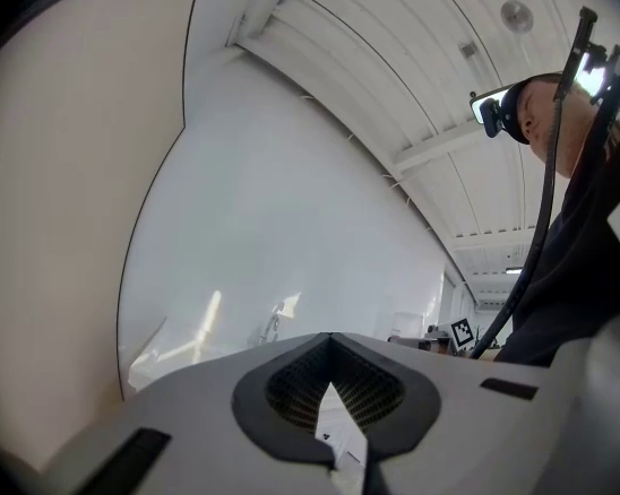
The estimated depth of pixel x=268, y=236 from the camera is 1056 millimeters.
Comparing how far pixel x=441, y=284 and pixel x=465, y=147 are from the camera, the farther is pixel x=441, y=284.
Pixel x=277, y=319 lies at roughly 1006 millimeters from the camera.
